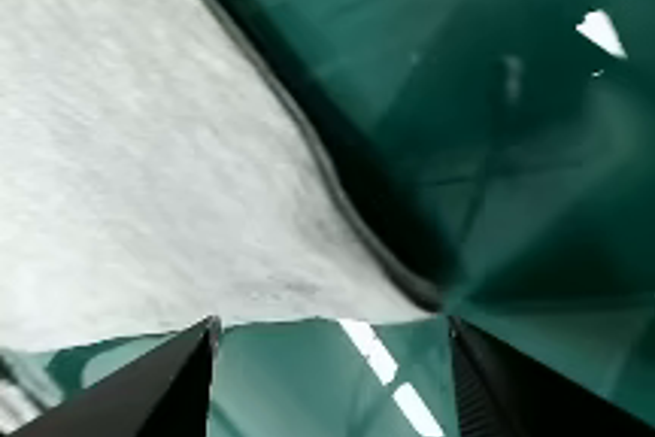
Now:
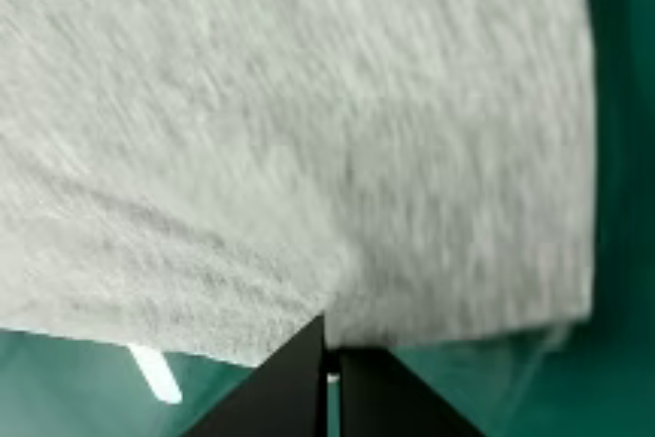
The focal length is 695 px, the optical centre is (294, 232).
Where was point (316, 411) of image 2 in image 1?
on the gripper
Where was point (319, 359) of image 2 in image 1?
on the gripper
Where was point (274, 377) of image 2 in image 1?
on the gripper
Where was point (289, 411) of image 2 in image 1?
on the gripper
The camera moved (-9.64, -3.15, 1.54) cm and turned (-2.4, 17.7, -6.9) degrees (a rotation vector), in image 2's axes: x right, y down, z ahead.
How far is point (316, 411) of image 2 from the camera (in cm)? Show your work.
Match in image 1: it moves with the camera, so can't triangulate
Depth by eye ≈ 11.8 cm
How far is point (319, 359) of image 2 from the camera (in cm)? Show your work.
Match in image 1: it moves with the camera, so can't triangulate
Depth by eye ≈ 13.9 cm
